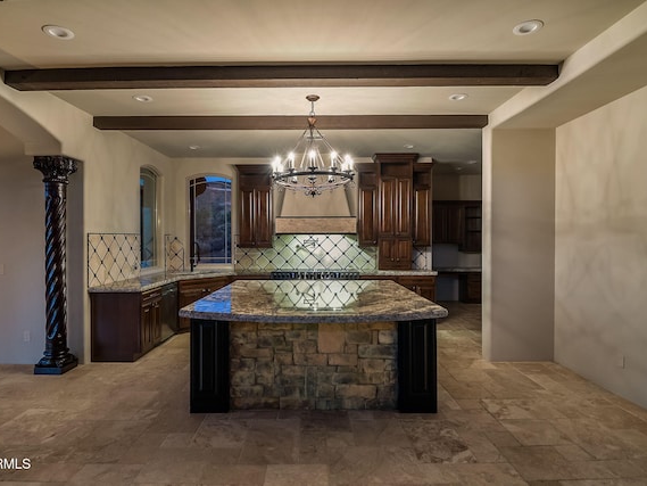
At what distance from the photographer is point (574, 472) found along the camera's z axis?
2311 mm

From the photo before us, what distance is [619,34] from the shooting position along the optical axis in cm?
244

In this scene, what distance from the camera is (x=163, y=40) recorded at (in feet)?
8.59

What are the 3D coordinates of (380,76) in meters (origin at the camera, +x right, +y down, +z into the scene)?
(0.44, -1.31, 3.05)

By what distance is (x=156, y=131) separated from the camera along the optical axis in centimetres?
467

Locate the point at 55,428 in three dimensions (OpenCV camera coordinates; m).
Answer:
(-1.96, 1.35, 2.76)

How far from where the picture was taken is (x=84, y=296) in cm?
406

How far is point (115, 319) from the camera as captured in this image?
4.20 m

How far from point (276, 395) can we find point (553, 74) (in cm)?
334

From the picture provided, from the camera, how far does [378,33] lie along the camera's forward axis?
8.44 ft

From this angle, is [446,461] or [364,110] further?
[364,110]

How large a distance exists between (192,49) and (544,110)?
3.17m

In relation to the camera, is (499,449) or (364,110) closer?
(499,449)

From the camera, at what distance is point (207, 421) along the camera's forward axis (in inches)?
113

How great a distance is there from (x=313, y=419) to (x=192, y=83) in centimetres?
281

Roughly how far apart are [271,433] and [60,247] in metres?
2.94

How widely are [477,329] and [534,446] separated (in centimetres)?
340

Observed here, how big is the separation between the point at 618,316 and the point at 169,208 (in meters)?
5.89

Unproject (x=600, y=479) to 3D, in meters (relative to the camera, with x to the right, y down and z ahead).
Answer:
(1.58, 1.35, 2.25)

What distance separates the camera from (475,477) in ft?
7.35

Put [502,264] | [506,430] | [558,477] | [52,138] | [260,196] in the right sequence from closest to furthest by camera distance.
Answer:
1. [558,477]
2. [506,430]
3. [52,138]
4. [502,264]
5. [260,196]

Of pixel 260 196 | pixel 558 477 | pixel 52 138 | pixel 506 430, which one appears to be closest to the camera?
pixel 558 477

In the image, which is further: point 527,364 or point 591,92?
point 527,364
